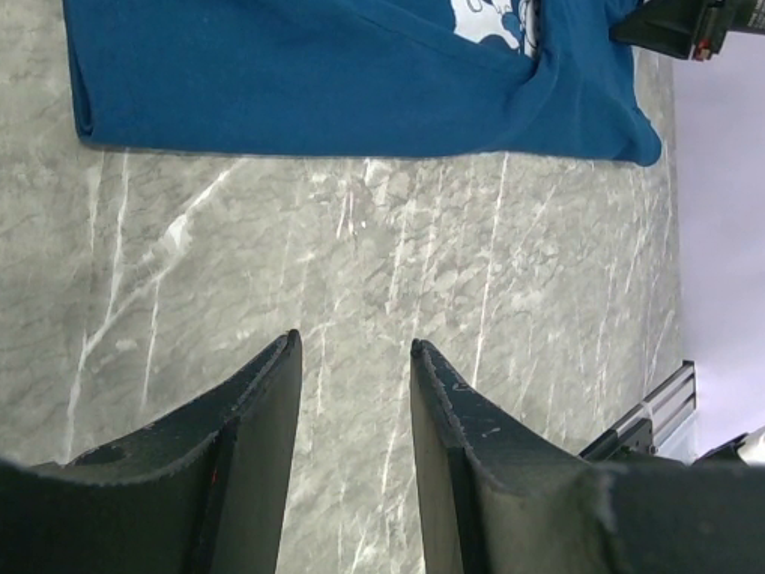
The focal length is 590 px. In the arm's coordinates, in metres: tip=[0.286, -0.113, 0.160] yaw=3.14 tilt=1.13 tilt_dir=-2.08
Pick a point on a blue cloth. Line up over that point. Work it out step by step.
Blue cloth: pixel (238, 35)
Spot straight below the gripper: (116, 326)
Gap right in the picture ≈ 0.049 m
Gap up in the picture ≈ 0.141 m
Picture right, in the arm's axes = (cos(yaw), sin(yaw)) = (cos(3.14), sin(3.14)) = (-1.000, 0.002)
Picture up, in the arm's axes = (-sin(yaw), cos(yaw)) = (-0.002, -1.000)
Move = gap right × picture right + gap up × picture up = 0.049 × (-1.000, 0.002) + 0.141 × (-0.002, -1.000) = (-0.049, -0.141) m
Goal = tip + move = (0.286, -0.113) + (-0.049, -0.141) = (0.237, -0.254) m
Distance to move = √((-0.049)² + (-0.141)²) = 0.149 m
Already lined up (within 0.02 m)? 0.149 ≥ 0.02, so no
